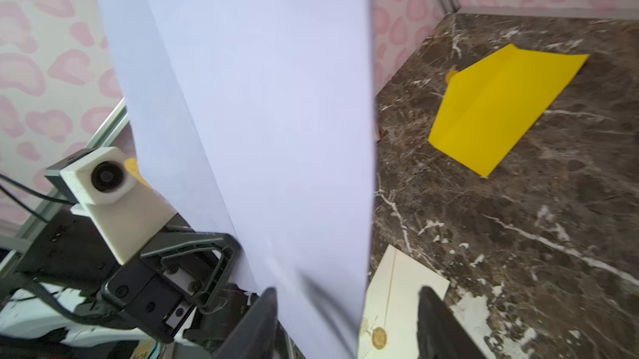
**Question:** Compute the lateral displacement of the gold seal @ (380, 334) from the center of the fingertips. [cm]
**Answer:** Right: 4.8 centimetres

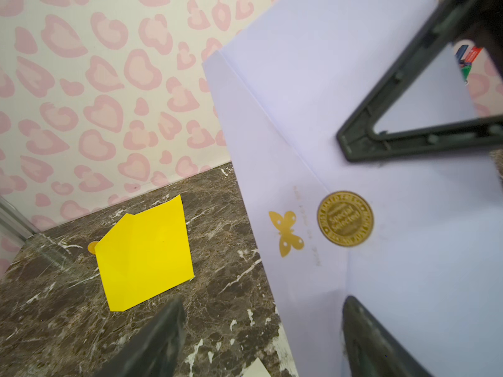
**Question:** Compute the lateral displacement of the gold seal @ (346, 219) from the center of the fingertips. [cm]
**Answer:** Right: 3.8 centimetres

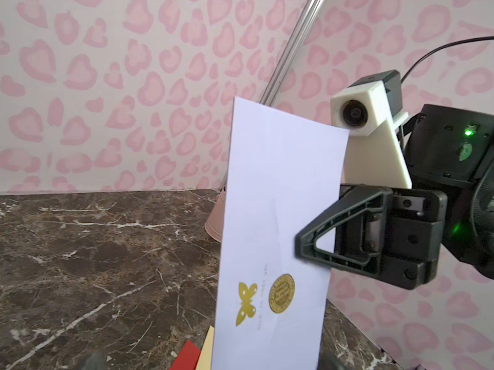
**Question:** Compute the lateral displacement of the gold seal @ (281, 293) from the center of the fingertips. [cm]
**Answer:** Right: 4.6 centimetres

